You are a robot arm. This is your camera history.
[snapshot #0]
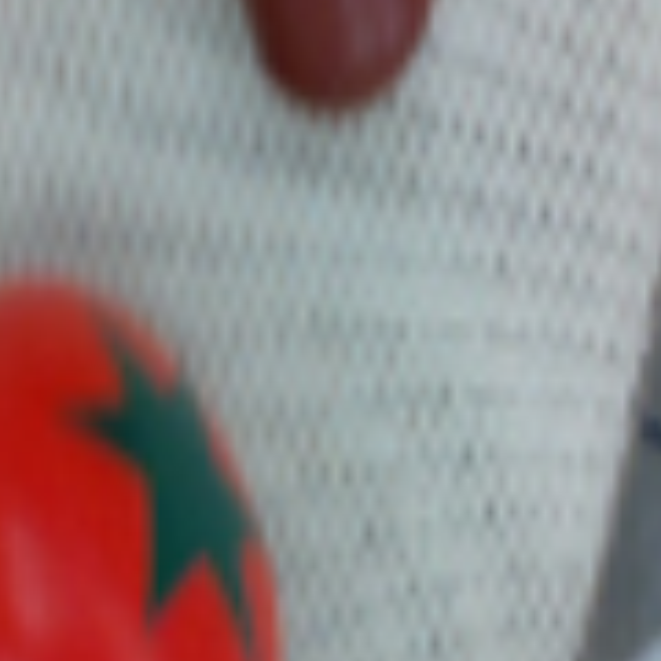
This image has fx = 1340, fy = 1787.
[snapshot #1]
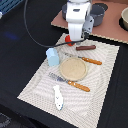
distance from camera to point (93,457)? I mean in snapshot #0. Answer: 13.1 centimetres
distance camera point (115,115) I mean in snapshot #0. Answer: 15.6 centimetres
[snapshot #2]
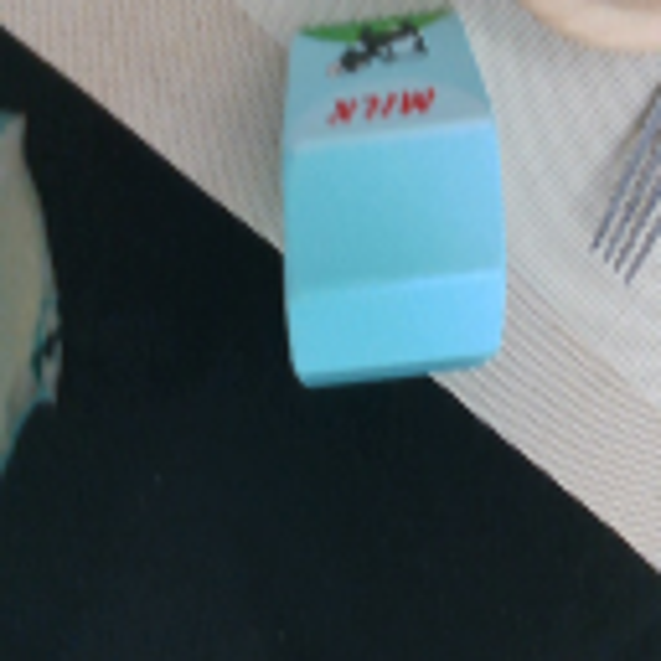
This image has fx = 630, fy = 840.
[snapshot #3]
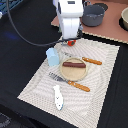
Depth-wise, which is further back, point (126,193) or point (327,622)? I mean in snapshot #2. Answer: point (327,622)
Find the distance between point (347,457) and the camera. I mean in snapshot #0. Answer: 17.1 centimetres
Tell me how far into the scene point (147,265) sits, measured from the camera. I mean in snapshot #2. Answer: 21.6 centimetres
